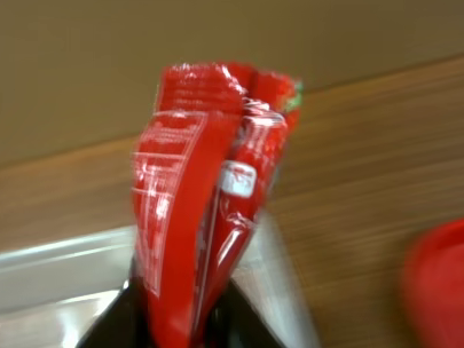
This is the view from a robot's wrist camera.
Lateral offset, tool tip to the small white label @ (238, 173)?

right: 1.1 centimetres

